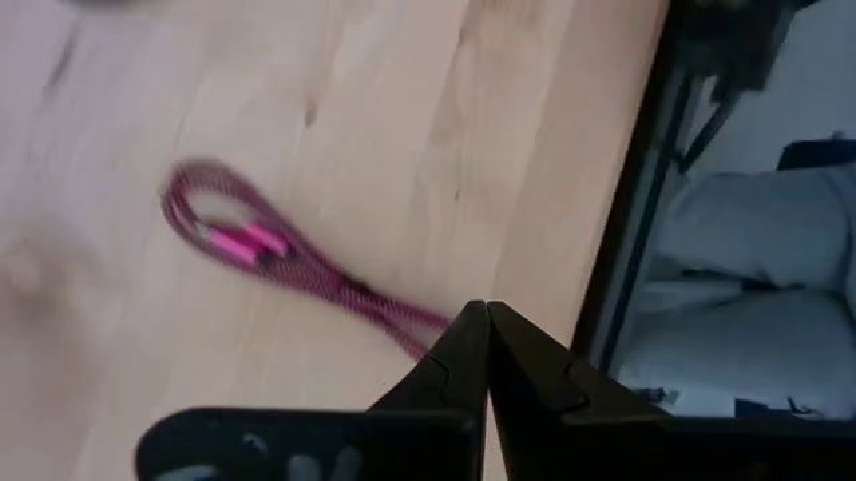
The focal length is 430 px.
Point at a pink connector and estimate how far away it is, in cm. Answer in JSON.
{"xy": [260, 233], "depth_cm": 16.4}
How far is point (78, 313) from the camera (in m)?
0.16
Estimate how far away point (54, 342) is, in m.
0.16
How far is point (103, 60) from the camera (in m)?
0.16
